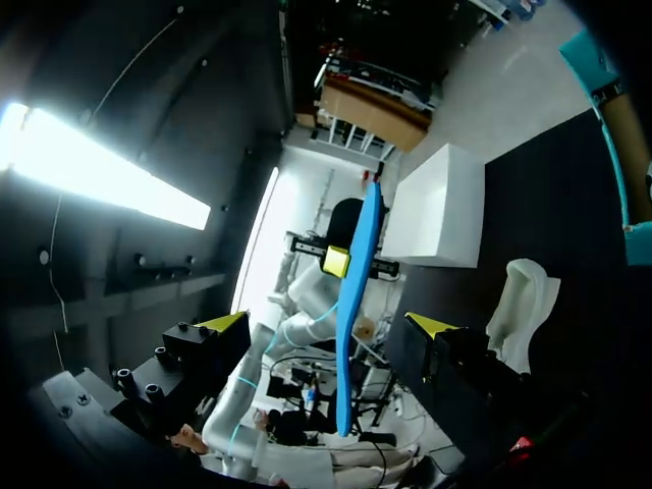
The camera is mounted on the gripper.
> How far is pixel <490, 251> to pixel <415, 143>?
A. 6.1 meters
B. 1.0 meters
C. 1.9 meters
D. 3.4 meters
D.
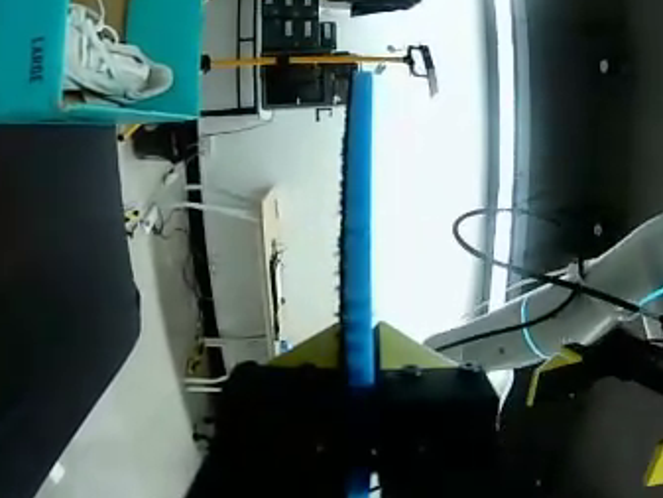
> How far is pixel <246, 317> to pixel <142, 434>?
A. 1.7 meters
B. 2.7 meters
A.
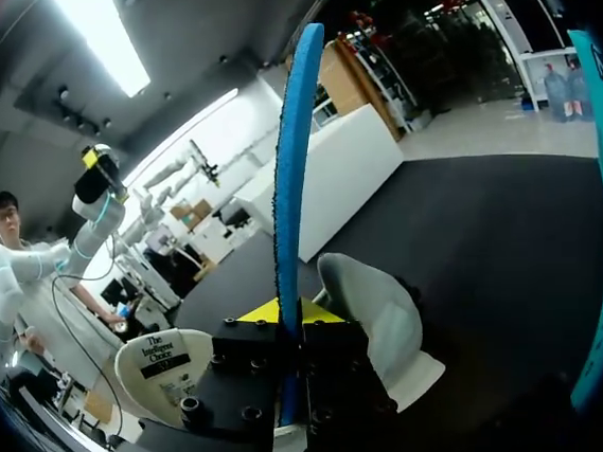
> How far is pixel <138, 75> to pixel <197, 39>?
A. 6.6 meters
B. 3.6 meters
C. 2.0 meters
C.
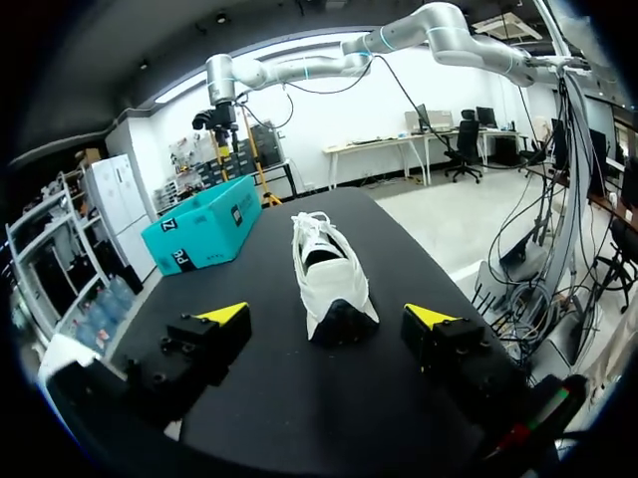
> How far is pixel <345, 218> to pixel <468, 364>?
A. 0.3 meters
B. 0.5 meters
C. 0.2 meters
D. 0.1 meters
B.
